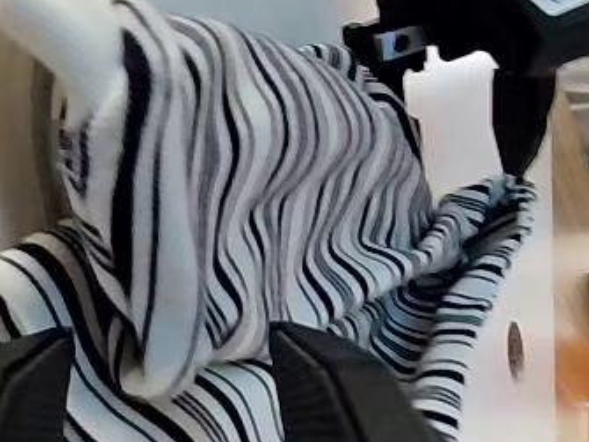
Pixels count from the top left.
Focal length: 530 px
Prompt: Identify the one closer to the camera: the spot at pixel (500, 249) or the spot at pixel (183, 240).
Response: The spot at pixel (183, 240).

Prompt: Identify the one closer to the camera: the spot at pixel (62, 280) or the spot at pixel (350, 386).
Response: The spot at pixel (350, 386).

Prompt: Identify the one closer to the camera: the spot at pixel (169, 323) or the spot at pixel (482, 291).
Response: The spot at pixel (169, 323).

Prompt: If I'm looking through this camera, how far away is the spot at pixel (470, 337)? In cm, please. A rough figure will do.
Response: 22 cm.

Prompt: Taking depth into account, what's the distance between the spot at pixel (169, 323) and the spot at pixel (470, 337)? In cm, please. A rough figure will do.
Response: 15 cm.

